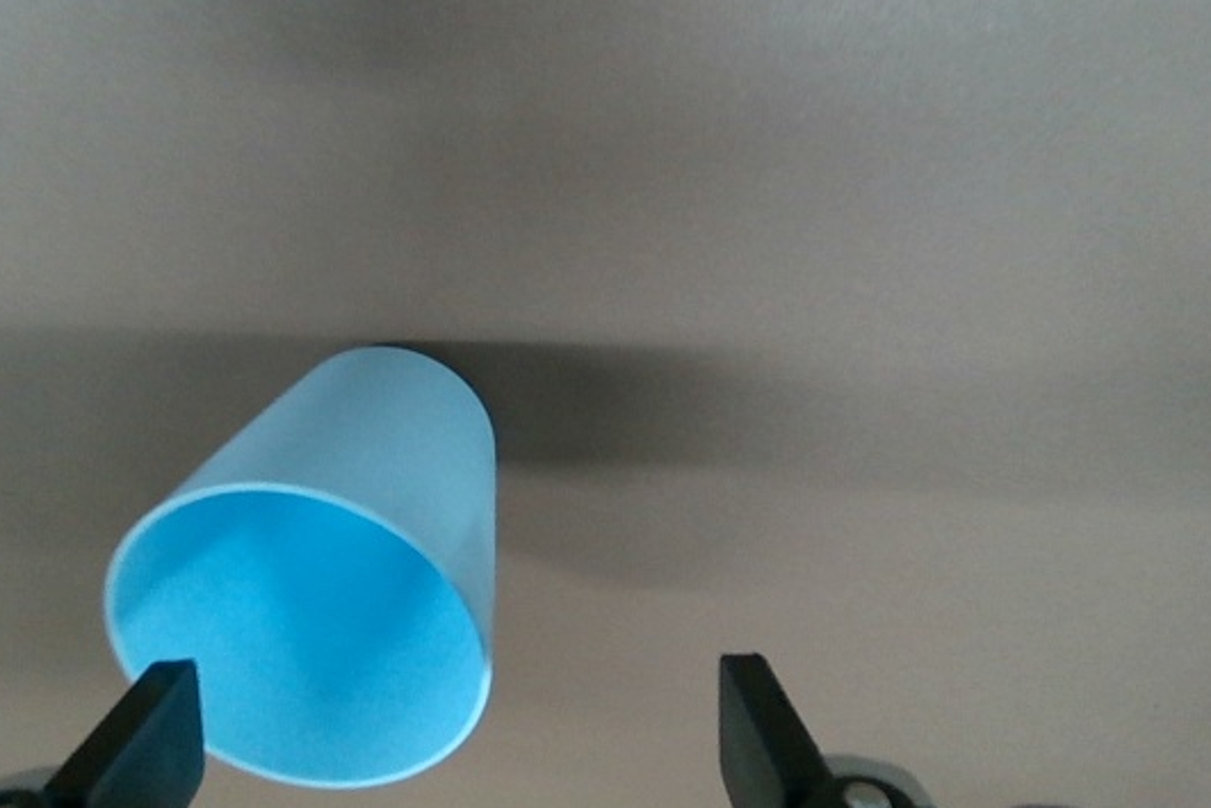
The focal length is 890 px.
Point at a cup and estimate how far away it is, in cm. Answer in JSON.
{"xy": [350, 649], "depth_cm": 20.8}
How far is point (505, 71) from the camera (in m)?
0.200
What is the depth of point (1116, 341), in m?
0.209
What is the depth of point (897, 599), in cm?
24.7
